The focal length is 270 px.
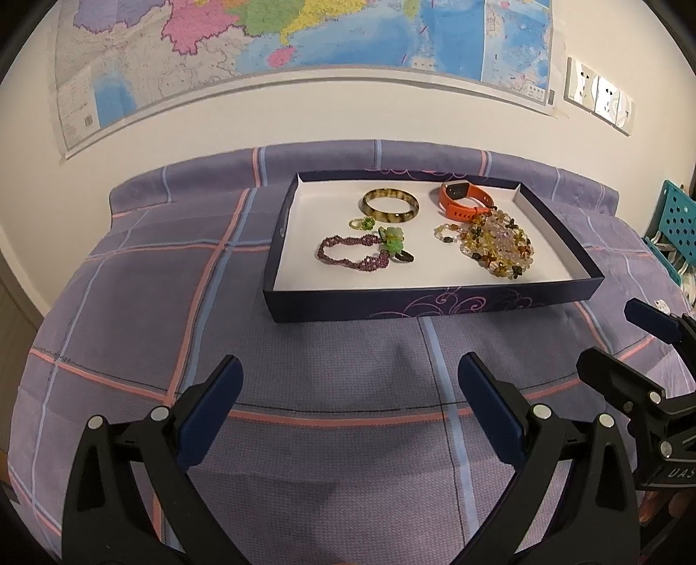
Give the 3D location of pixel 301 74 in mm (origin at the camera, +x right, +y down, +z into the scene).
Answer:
(-64, -273, 272)

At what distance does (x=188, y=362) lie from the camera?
152mm

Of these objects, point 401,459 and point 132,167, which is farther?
point 132,167

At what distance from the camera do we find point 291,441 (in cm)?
12.2

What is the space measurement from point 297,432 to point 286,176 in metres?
0.327

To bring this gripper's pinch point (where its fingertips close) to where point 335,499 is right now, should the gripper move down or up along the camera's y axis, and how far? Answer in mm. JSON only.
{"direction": "down", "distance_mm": 73}

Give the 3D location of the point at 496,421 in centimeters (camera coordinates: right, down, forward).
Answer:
(4.8, 4.6, 6.9)

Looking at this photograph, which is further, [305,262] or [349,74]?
[349,74]

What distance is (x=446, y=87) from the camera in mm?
286

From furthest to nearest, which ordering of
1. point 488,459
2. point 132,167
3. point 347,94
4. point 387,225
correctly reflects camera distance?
point 132,167 > point 347,94 > point 387,225 > point 488,459

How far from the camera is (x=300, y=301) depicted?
0.164 m

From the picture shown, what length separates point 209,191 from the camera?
0.348 m

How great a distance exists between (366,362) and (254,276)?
0.379 ft

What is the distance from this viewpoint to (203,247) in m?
0.233

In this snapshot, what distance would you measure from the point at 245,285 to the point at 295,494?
15.6 centimetres

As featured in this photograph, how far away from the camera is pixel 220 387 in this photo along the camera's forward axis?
0.267 feet

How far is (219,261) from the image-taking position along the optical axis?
0.220 metres

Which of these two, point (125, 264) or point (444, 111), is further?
point (444, 111)

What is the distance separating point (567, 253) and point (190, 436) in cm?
33.5

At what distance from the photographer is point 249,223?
0.868ft

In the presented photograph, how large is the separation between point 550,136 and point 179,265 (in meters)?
0.571

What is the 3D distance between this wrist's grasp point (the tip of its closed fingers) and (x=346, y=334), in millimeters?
43

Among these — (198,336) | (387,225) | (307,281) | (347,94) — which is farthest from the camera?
(347,94)

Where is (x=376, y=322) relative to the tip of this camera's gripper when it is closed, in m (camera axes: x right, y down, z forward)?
(0.018, -0.006, 0.050)

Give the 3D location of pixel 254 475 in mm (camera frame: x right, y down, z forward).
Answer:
(-50, 102, 106)

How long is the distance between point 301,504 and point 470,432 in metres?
0.099

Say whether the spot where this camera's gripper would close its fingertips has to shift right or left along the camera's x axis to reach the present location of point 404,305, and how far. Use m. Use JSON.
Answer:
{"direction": "right", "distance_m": 0.036}
